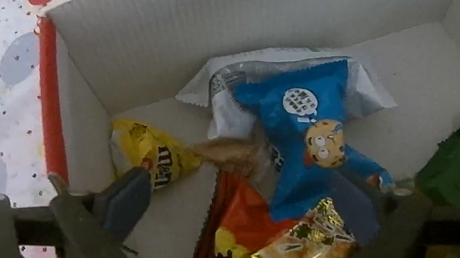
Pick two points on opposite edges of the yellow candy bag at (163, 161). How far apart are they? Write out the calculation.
Real size ≈ 5.1 cm
Opposite edges: (110, 145), (193, 171)
Apparent size = √((193 − 110)² + (171 − 145)²) = 87 px
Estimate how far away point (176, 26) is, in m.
0.205
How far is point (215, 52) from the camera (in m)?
0.232
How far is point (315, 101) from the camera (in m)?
0.199
